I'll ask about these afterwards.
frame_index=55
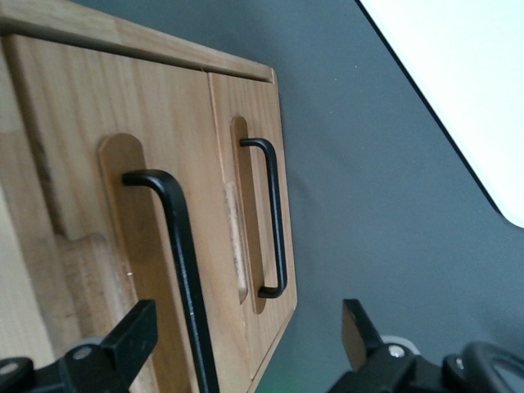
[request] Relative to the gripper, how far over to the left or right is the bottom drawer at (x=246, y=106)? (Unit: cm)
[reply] From here, 1.2 centimetres to the left.
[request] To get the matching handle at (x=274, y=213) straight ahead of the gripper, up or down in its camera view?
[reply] That's a move up.
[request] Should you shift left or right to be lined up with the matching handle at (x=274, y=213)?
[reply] Right.
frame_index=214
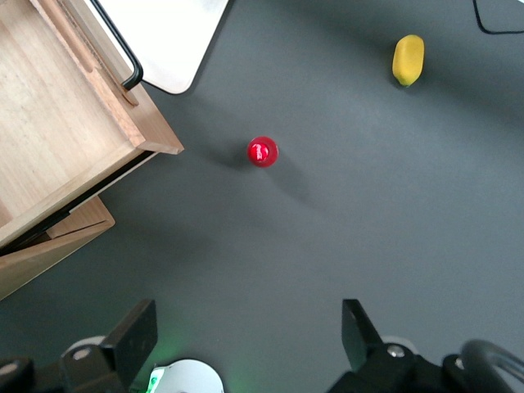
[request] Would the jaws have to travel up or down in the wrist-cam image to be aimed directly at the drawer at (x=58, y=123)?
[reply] Up in the wrist-cam view.
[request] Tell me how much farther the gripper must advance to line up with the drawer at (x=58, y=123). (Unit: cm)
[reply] 29.2 centimetres or so.
